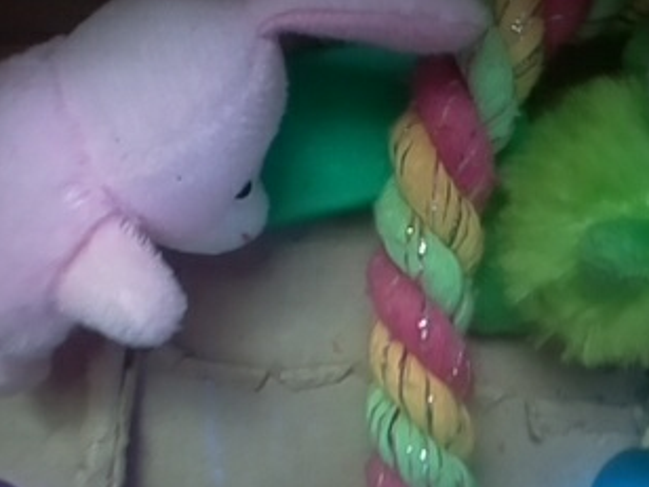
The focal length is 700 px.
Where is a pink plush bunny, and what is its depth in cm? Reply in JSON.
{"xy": [112, 142], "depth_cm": 9.3}
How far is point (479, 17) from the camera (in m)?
0.10
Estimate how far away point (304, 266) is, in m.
0.14
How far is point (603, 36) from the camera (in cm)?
11.5
